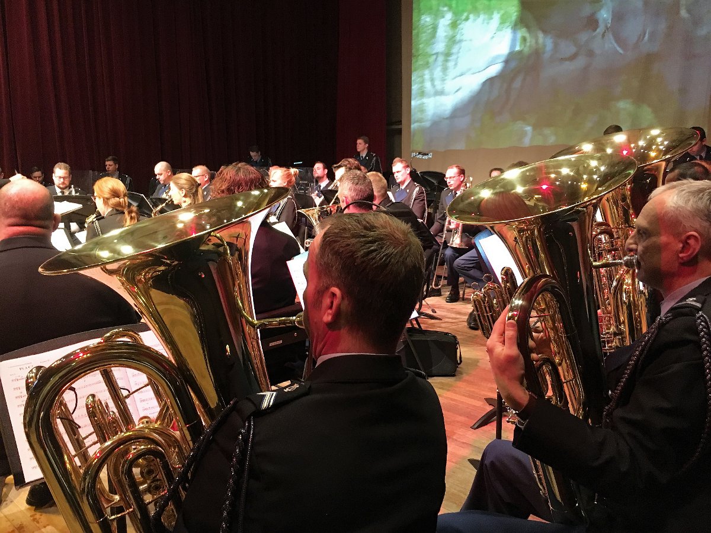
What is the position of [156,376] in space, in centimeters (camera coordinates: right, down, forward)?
(-42, 23, 114)

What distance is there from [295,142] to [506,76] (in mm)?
5058

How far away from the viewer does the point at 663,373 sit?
1081mm

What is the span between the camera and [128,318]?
224 centimetres

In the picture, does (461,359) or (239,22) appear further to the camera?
(239,22)

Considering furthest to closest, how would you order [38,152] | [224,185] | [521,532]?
[38,152]
[224,185]
[521,532]

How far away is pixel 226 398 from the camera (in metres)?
1.26

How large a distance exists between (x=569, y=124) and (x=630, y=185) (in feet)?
18.2

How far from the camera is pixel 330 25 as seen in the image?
11.9 metres

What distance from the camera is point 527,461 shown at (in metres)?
1.61

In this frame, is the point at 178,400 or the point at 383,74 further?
the point at 383,74

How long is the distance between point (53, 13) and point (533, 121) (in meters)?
7.49

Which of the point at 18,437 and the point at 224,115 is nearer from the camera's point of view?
the point at 18,437

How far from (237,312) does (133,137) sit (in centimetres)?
907

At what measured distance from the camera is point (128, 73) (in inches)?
362

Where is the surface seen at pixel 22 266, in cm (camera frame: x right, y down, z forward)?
(-120, 0, 196)

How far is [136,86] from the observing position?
931 centimetres

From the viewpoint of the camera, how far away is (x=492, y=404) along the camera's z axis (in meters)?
3.18

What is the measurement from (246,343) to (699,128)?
5.20 m

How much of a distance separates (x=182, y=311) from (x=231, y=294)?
0.14m

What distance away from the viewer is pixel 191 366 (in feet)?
4.08

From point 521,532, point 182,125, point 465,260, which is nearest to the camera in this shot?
point 521,532

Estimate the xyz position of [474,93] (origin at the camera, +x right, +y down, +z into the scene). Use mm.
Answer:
(1915, -2784, 8727)
